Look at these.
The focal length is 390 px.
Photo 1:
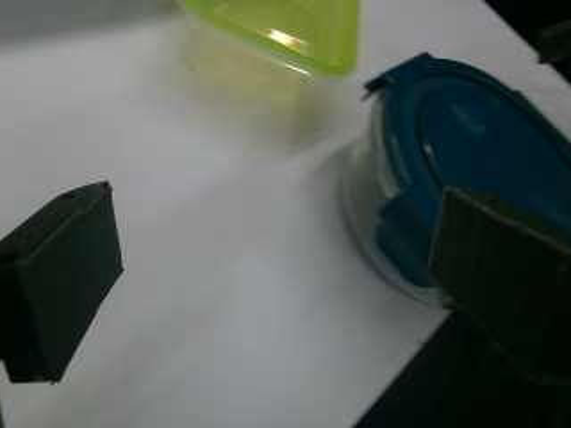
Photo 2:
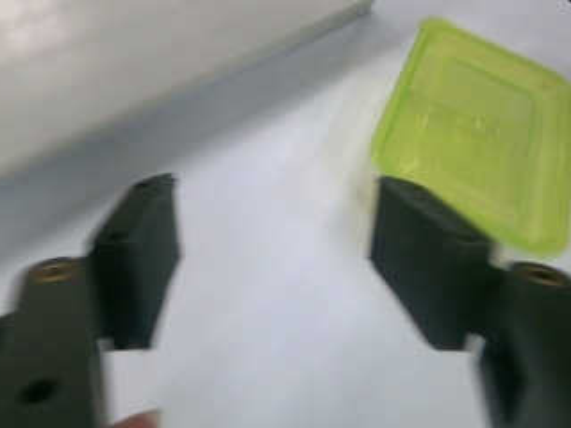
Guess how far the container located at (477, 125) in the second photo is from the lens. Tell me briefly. Looks like 30.5 centimeters.
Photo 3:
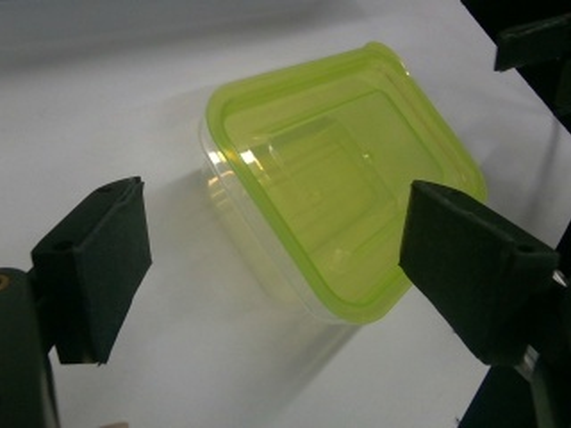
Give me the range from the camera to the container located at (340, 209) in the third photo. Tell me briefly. Maybe 22.9 centimeters.
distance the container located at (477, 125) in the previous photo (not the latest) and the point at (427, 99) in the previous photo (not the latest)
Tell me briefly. About 4.2 centimeters.
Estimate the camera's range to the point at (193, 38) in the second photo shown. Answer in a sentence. The depth is 26.9 centimeters.
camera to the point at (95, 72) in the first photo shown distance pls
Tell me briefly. Estimated at 21.2 centimeters.
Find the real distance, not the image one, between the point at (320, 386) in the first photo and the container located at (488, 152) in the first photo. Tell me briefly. ~14.6 centimeters
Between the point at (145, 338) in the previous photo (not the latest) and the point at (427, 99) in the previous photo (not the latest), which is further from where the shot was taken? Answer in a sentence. It would be the point at (427, 99) in the previous photo (not the latest).
